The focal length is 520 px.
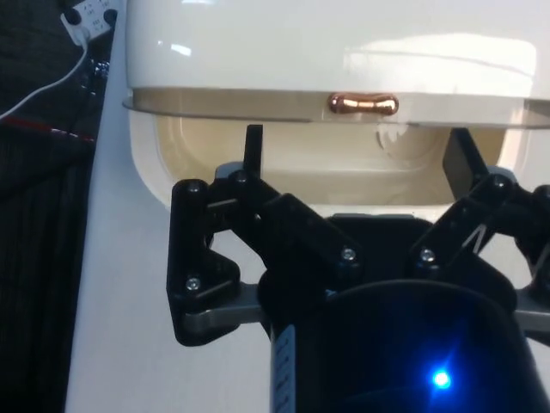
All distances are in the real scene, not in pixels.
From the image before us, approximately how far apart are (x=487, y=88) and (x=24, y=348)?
1452 millimetres

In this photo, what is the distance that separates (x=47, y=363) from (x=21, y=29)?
2.929 ft

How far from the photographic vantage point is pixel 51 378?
4.812 feet

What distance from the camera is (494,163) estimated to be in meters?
0.48

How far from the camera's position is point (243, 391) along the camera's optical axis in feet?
2.24

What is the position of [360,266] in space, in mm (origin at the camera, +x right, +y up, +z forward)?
(21, -13, 131)

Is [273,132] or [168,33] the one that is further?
[273,132]

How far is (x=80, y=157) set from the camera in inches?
50.58

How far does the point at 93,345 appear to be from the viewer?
2.175ft

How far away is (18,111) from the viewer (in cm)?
139.5

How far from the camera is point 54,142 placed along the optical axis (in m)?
1.41

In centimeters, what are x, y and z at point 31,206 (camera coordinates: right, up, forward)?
(-62.8, 2.2, 135.1)

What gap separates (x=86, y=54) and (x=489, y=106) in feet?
4.07

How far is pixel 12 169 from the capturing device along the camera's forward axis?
1426 millimetres

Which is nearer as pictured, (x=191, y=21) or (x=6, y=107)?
(x=191, y=21)

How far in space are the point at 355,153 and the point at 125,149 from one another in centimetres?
26.6

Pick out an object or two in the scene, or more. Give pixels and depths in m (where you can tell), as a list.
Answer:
- white cable (57, 83)
- small copper handle (363, 103): 0.327 m
